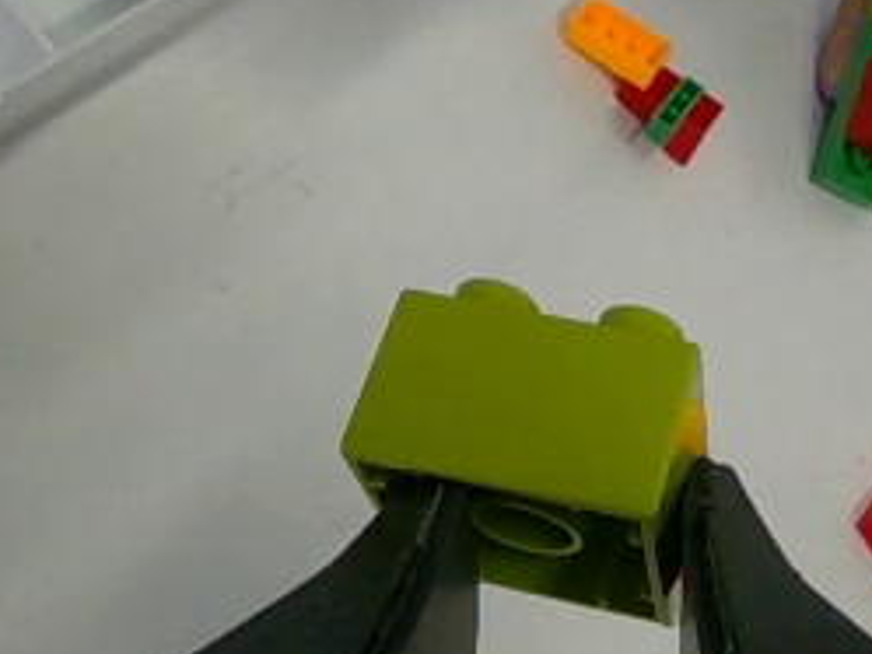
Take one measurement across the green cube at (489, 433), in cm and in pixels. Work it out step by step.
Actual span ≈ 3.3 cm
Edge pixels: (355, 408), (689, 472)
Apparent span = √((689 - 355)² + (472 - 408)²) = 340 px
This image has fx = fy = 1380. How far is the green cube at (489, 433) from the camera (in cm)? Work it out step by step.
Distance = focal length × actual span / apparent span = 1380 × 3.3 / 340 = 13.4 cm
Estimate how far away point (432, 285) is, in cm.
39.0
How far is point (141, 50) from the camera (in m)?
0.355
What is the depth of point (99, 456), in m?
0.322
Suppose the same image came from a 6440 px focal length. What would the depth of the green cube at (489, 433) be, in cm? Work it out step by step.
Distance = focal length × actual span / apparent span = 6440 × 3.3 / 340 = 62.5 cm
